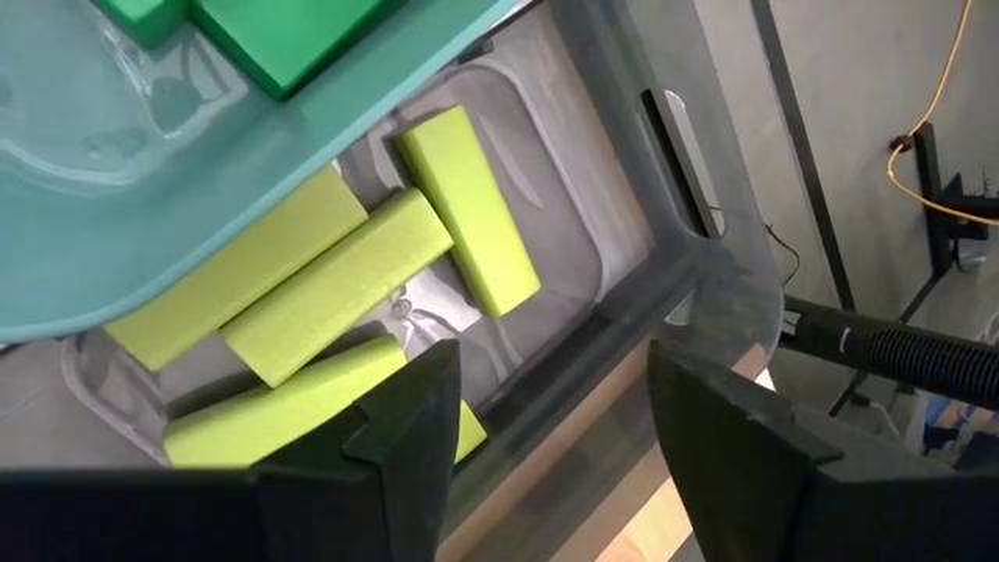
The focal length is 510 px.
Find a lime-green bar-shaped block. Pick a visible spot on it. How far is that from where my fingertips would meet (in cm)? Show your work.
Where the fingertips would meet: at (550, 367), depth ≈ 10.9 cm
Lime-green bar-shaped block: at (442, 149), depth ≈ 17.7 cm
Forward = object depth - fingertip depth = 17.7 - 10.9 = 6.8 cm
Right of the fingertips ≈ -3.1 cm
Down from the fingertips ≈ -6.4 cm
Distance = √(forward² + right² + down²) = √(6.8² + (-3.1)² + (-6.4)²) = 9.8 cm
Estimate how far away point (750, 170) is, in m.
1.512
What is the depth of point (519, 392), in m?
0.228
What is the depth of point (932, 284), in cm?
225.9
